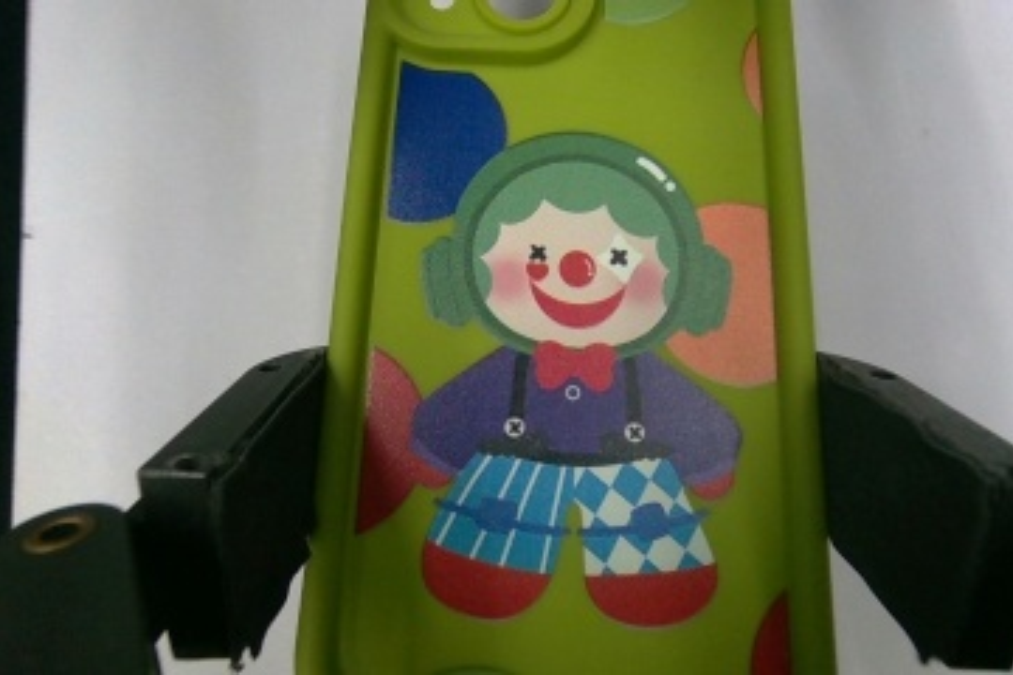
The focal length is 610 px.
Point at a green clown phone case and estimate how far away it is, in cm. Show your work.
Position in the image: (572, 510)
Edge pixels: (333, 337), (811, 337)
Size in pixels = 811 − 333 = 478 px
Real size ≈ 6.5 cm
Distance from the camera = focal length × real size ÷ size in pixels = 610 × 6.5 ÷ 478 = 8.3 cm
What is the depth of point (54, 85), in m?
0.181
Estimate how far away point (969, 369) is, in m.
0.156
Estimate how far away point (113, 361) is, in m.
0.165
